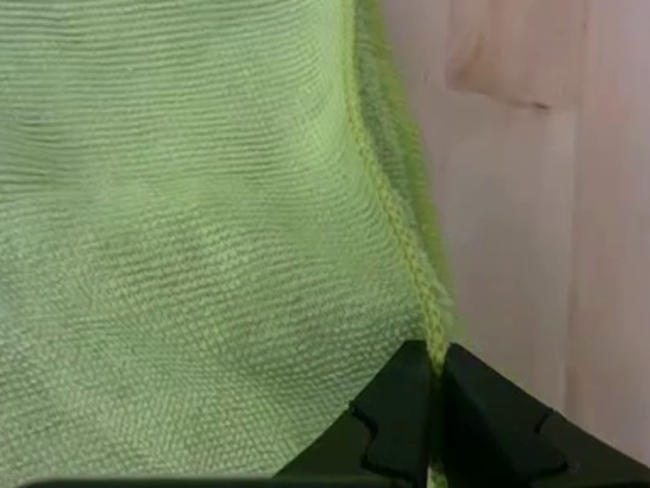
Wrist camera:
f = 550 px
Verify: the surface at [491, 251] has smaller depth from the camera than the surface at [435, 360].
No.
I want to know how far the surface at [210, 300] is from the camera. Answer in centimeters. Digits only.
12.6
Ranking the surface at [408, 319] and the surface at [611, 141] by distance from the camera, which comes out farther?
surface at [611, 141]
